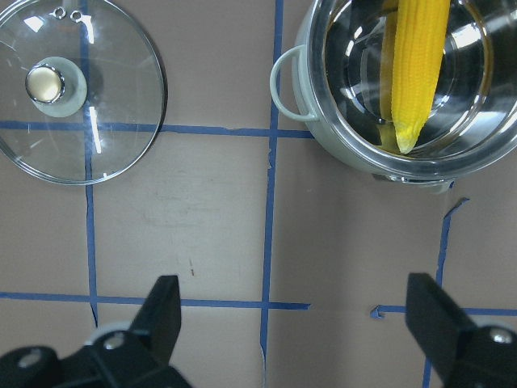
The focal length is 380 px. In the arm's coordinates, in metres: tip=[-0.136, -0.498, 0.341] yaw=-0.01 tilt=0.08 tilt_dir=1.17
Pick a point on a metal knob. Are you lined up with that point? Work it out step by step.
Metal knob: at (44, 81)
Going straight down, the gripper lands at: (271, 188)
Gap right in the picture ≈ -0.247 m
Gap up in the picture ≈ 0.130 m
Picture right, in the arm's axes = (cos(yaw), sin(yaw)) = (cos(-0.01), sin(-0.01)) = (1.000, -0.010)
Picture up, in the arm's axes = (-sin(yaw), cos(yaw)) = (0.010, 1.000)
Move = gap right × picture right + gap up × picture up = -0.247 × (1.000, -0.010) + 0.130 × (0.010, 1.000) = (-0.246, 0.132) m
Goal = tip + move = (-0.136, -0.498) + (-0.246, 0.132) = (-0.382, -0.366) m
Length of the move = √((-0.246)² + 0.132²) = 0.279 m
Lined up (within 0.02 m)? 0.279 ≥ 0.02, so no
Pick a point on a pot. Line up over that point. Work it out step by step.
Pot: at (469, 132)
Going straight down, the gripper lands at: (271, 188)
Gap right in the picture ≈ 0.209 m
Gap up in the picture ≈ 0.065 m
Picture right, in the arm's axes = (cos(yaw), sin(yaw)) = (cos(-0.01), sin(-0.01)) = (1.000, -0.010)
Picture up, in the arm's axes = (-sin(yaw), cos(yaw)) = (0.010, 1.000)
Move = gap right × picture right + gap up × picture up = 0.209 × (1.000, -0.010) + 0.065 × (0.010, 1.000) = (0.210, 0.063) m
Goal = tip + move = (-0.136, -0.498) + (0.210, 0.063) = (0.074, -0.435) m
Length of the move = √(0.210² + 0.063²) = 0.219 m
Lined up to begin with (within 0.02 m)? 0.219 ≥ 0.02, so no
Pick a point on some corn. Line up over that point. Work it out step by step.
Corn: at (422, 19)
Going straight down, the gripper lands at: (271, 188)
Gap right in the picture ≈ 0.152 m
Gap up in the picture ≈ 0.179 m
Picture right, in the arm's axes = (cos(yaw), sin(yaw)) = (cos(-0.01), sin(-0.01)) = (1.000, -0.010)
Picture up, in the arm's axes = (-sin(yaw), cos(yaw)) = (0.010, 1.000)
Move = gap right × picture right + gap up × picture up = 0.152 × (1.000, -0.010) + 0.179 × (0.010, 1.000) = (0.154, 0.177) m
Goal = tip + move = (-0.136, -0.498) + (0.154, 0.177) = (0.018, -0.321) m
Length of the move = √(0.154² + 0.177²) = 0.235 m
Lined up to begin with (within 0.02 m)? 0.235 ≥ 0.02, so no
